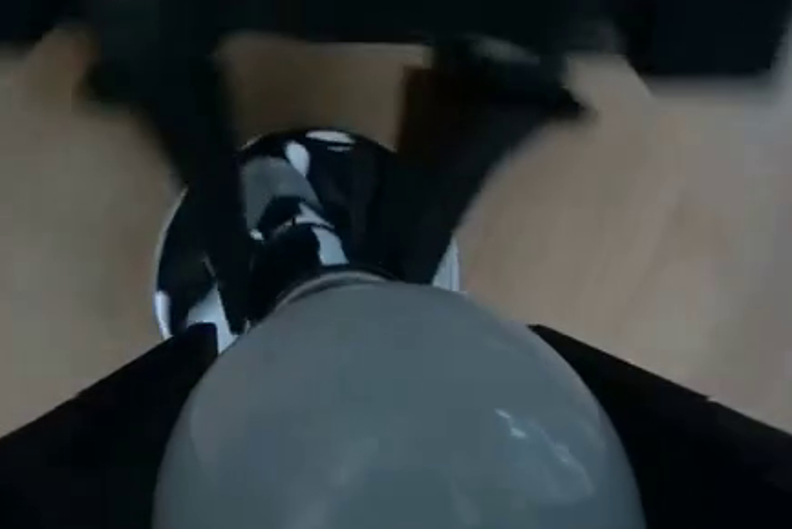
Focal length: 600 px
[request] Check the distance from my fingertips to the lightbulb at (397, 432). I need it in millimetres. A rough figure will do. Reply in plain English.
[reply] Measured from the fingertips, the lightbulb at (397, 432) is 45 mm away.
